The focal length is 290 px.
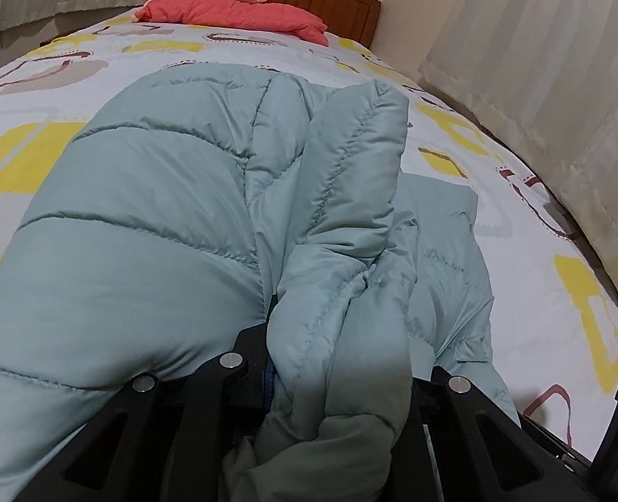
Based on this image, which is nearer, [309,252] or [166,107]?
[309,252]

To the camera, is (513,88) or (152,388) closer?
(152,388)

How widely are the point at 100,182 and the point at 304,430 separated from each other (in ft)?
0.43

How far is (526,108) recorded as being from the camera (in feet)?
1.78

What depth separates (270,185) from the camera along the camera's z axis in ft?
0.44

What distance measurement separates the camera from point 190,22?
32.60 inches

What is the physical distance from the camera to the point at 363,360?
0.248 feet

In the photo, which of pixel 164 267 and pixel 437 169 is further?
pixel 437 169

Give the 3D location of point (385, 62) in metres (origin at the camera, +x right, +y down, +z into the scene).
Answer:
(0.425, -1.024, 1.290)

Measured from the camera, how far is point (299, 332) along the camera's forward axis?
0.286ft

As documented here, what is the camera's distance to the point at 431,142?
0.46m

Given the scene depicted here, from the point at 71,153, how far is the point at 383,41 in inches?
69.16

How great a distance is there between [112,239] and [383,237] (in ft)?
0.36

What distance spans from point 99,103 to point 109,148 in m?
0.23

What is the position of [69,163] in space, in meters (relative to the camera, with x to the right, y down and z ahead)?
(-0.122, -0.043, 0.104)

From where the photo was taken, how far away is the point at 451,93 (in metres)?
0.81

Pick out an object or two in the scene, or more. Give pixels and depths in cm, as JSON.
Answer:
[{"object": "red pillow", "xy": [234, 14], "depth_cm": 87.2}]

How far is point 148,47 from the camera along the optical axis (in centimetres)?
44.9
